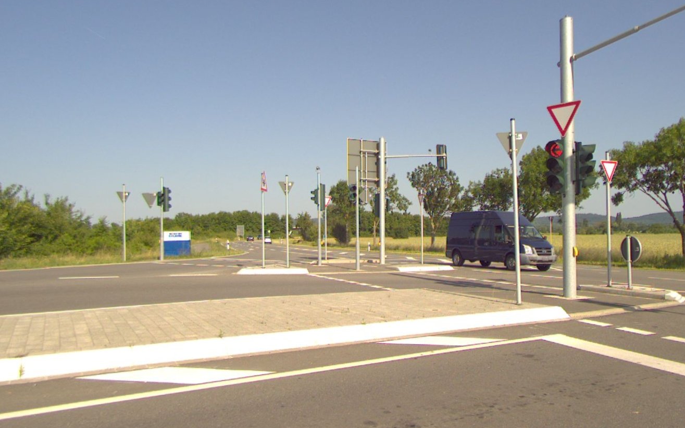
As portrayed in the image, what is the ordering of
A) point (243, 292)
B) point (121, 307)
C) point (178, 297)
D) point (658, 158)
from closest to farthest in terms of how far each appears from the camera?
point (121, 307)
point (178, 297)
point (243, 292)
point (658, 158)

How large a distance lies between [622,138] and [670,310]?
1193 inches

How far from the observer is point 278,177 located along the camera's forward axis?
18804 mm

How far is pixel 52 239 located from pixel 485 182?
36503 millimetres

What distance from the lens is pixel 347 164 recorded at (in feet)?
83.0

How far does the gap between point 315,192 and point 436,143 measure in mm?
8575

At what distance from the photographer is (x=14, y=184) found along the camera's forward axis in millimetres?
34717

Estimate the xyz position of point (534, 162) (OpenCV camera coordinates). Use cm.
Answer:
(1614, -418, 4281)

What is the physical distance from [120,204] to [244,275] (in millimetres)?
9516

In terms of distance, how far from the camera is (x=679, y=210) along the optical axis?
33.6 meters

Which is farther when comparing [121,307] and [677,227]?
[677,227]

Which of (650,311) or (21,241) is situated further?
(21,241)

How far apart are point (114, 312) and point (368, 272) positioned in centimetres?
1081

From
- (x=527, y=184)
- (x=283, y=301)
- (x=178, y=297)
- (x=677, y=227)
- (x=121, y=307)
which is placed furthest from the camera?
(x=527, y=184)

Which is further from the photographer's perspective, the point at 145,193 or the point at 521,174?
the point at 521,174

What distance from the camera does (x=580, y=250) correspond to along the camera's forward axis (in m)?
40.1

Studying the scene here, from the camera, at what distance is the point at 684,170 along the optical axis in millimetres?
36430

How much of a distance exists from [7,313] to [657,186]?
39.4m

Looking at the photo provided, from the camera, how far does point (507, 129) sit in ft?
30.6

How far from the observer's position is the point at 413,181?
61098 millimetres

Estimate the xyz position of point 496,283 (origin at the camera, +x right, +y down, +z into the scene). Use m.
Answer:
(4.16, 1.81, 13.70)

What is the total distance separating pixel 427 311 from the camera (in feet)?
25.6

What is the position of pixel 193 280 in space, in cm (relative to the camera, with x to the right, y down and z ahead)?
(-396, 171, 1371)
